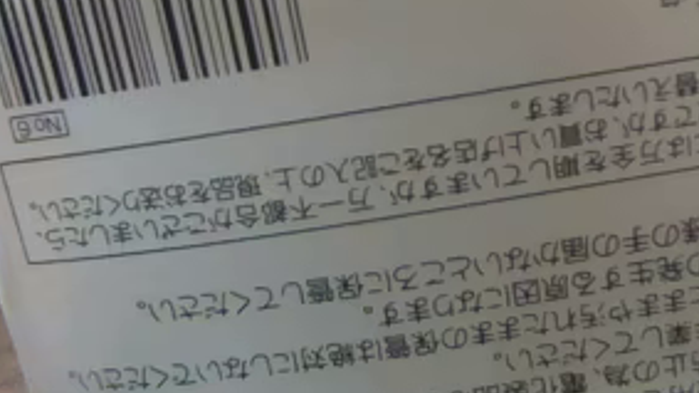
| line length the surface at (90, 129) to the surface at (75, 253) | 1.0 cm |
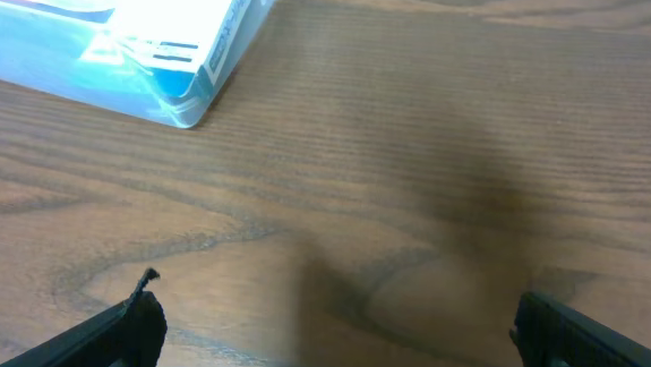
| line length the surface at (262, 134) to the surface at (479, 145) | 12.9 cm |
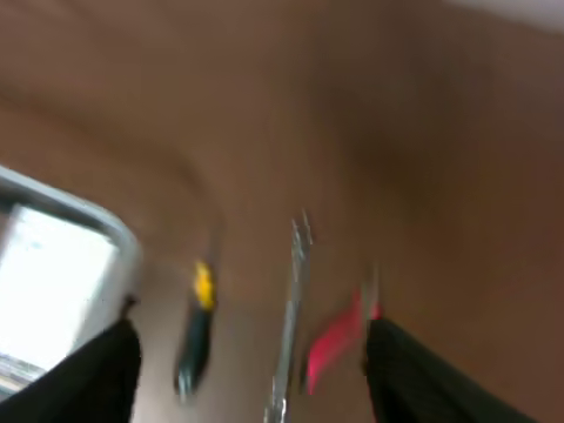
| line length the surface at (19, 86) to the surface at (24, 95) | 1.0 cm |
